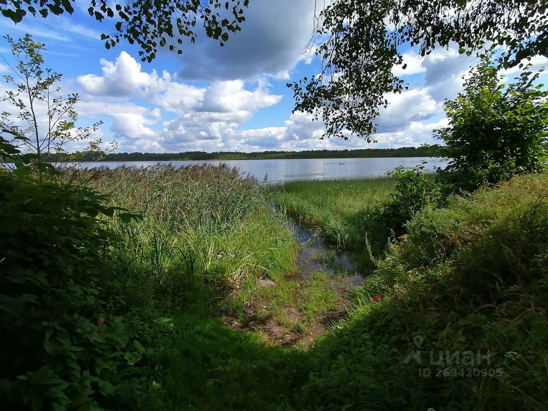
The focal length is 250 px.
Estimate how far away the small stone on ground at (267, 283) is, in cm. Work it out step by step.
Edges: (258, 283), (274, 282)
Real span ≈ 34.9 cm
Apparent span = √((274 − 258)² + (283 − 282)²) = 16 px
Distance from the camera = focal length × real span / apparent span = 250 × 34.9 / 16 = 545.3 cm
